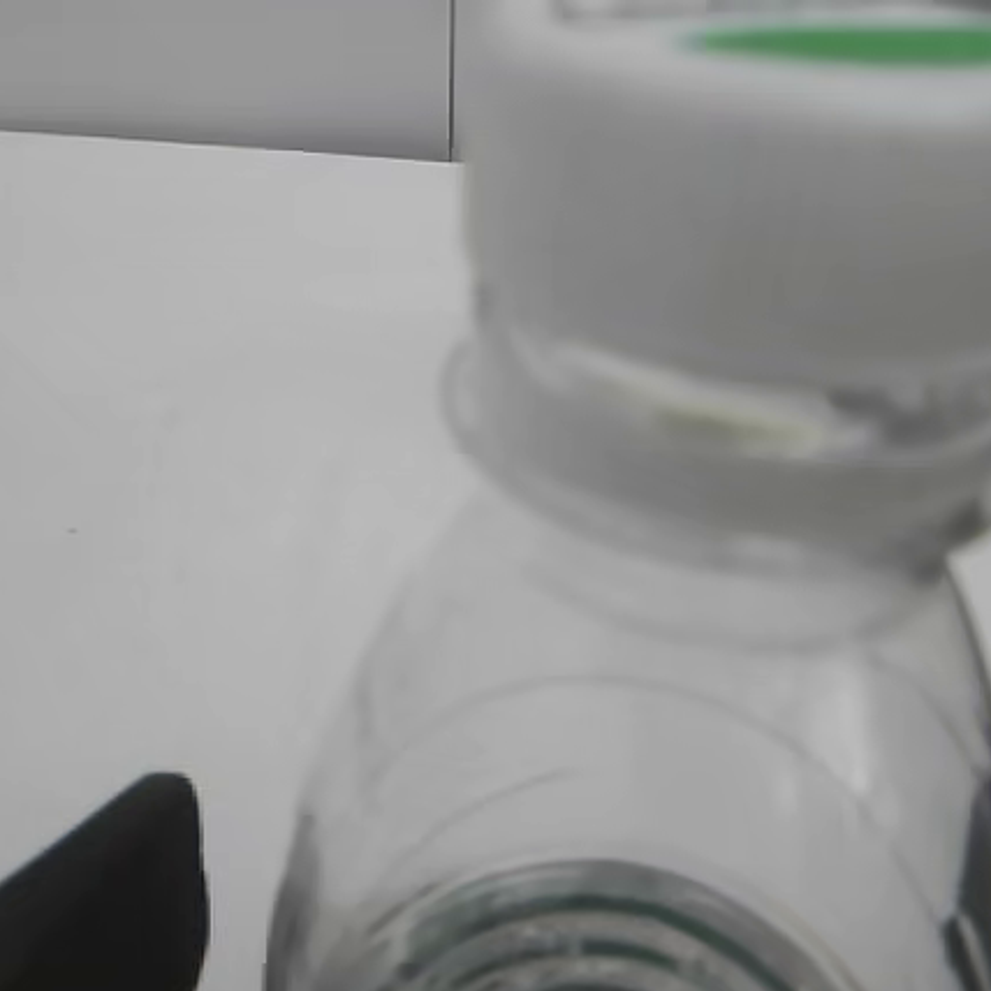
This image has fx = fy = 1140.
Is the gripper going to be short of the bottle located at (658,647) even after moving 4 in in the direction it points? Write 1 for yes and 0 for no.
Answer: 1
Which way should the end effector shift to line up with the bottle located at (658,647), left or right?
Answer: From what I can see, right.
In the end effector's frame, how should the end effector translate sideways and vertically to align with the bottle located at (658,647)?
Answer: It's 0.8 in right and 2.3 in down in the gripper's frame.
